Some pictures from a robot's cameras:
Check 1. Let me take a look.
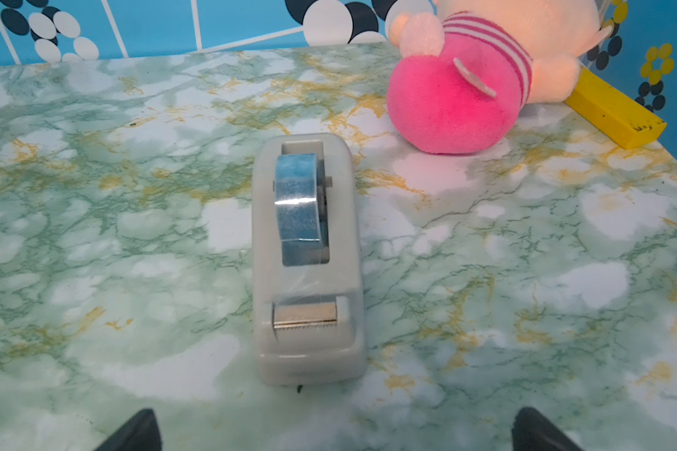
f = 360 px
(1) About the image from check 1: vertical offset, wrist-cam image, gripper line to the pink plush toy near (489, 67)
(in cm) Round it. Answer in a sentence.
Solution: I'd say 7 centimetres up.
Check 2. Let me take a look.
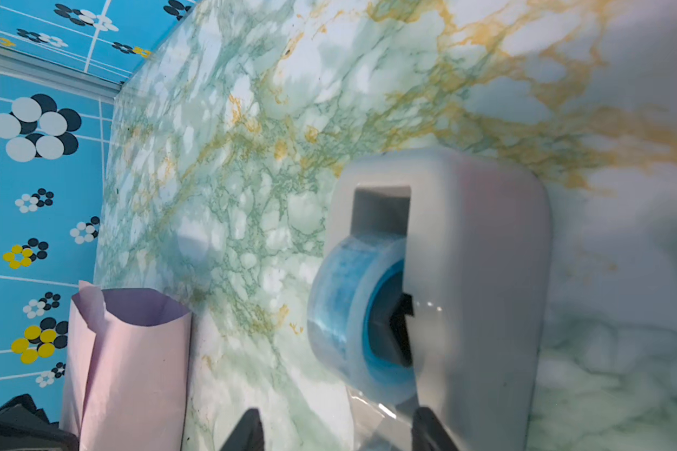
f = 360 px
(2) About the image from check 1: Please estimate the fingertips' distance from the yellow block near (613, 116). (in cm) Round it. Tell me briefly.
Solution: approx 29 centimetres
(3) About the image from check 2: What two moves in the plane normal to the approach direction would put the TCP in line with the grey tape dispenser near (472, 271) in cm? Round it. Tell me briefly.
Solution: 4 centimetres to the right and 4 centimetres up, roughly.
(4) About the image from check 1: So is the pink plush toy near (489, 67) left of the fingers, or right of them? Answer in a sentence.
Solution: For the pink plush toy near (489, 67), it's right.
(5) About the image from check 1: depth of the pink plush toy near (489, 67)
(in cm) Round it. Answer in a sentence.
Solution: It's about 21 centimetres away.
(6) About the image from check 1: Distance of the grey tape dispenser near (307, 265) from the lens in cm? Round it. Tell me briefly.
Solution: Roughly 17 centimetres.
